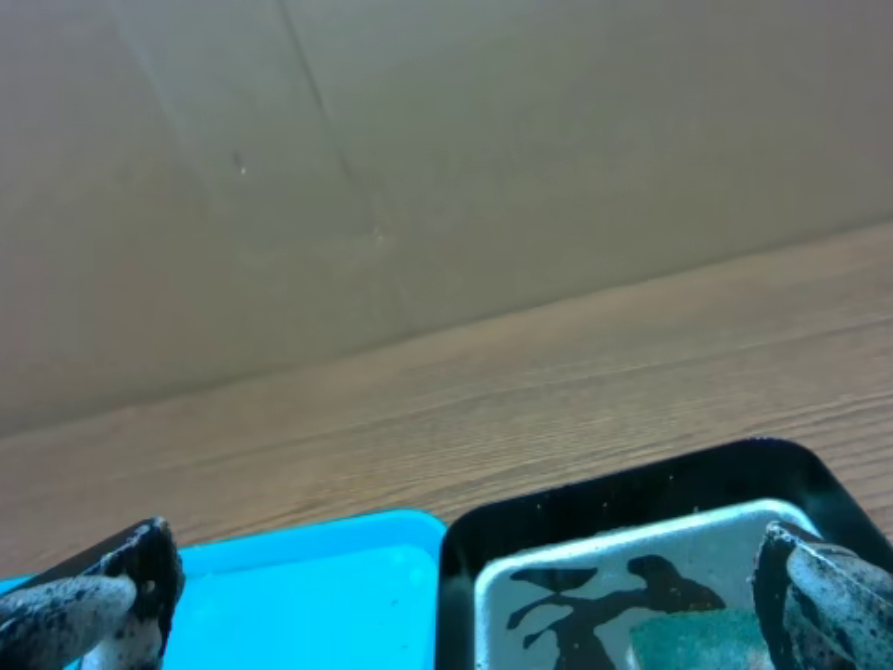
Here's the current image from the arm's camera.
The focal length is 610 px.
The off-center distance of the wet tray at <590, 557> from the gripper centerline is 6.5 centimeters to the right.
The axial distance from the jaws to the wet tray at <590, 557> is 16.7 centimeters.
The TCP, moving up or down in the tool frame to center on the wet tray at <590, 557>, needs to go 16.7 centimeters down.
